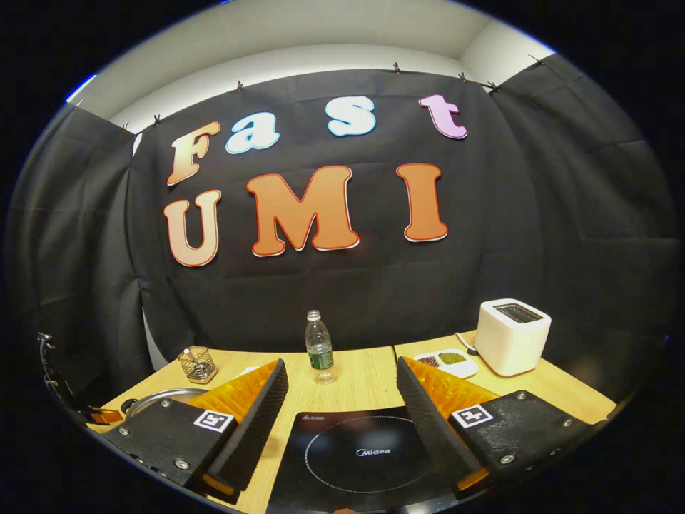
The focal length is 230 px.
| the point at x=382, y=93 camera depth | 0.697 m. |
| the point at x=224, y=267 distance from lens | 0.714 m. |
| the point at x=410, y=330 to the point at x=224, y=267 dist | 0.686 m. |
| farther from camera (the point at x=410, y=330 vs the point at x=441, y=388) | The point at x=410, y=330. |
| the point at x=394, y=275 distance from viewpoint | 0.710 m. |
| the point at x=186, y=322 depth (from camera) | 0.735 m. |
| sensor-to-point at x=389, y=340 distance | 0.717 m. |
